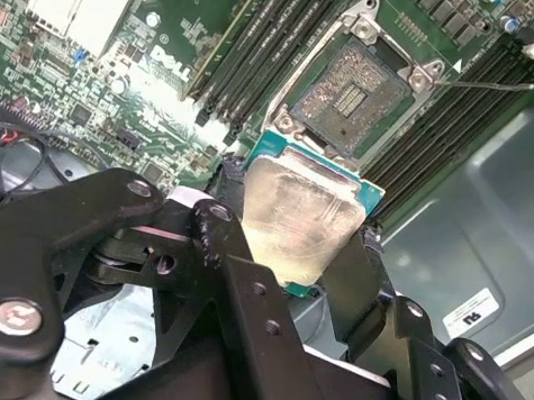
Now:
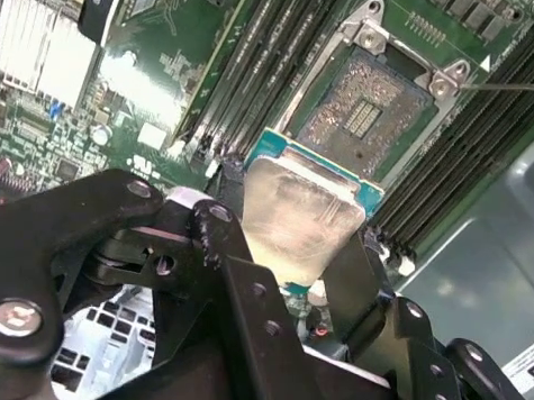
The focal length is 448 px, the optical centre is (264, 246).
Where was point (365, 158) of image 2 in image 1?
[348, 136]
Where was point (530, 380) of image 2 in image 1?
[463, 326]
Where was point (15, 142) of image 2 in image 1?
[36, 82]
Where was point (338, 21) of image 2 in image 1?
[339, 12]
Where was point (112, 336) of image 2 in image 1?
hidden
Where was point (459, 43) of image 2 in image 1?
[437, 45]
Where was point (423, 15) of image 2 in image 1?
[410, 16]
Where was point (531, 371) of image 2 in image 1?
[465, 319]
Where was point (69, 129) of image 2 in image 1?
[88, 76]
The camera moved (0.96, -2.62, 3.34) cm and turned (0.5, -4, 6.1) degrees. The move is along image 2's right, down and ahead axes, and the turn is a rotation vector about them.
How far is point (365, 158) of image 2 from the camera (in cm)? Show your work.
Match in image 1: (348, 136)
Lens distortion: small
Corrected for the turn = (348, 136) rotated by (-0.5, 4, -6.1) degrees = (368, 128)
Shift in y = 128 - 158 = -30 px
Pixels from centre = 128 - 246 = -118 px
Depth = (focal length × move down - pixels from centre × move ahead) / shift = (448 × (-2.62) - (-118) × 3.34) / (-30) = (-1173.76 - (-394.12)) / (-30) = -779.64 / (-30) = 26.0 cm
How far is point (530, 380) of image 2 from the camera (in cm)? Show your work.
Match in image 1: (463, 326)
Lens distortion: small
Corrected for the turn = (463, 326) rotated by (-0.5, 4, -6.1) degrees = (510, 309)
Shift in y = 309 - 380 = -71 px
Pixels from centre = 309 - 246 = 63 px
Depth = (focal length × move down - pixels from centre × move ahead) / shift = (448 × (-2.62) - 63 × 3.34) / (-71) = (-1173.76 - 210.42) / (-71) = -1384.18 / (-71) = 19.5 cm
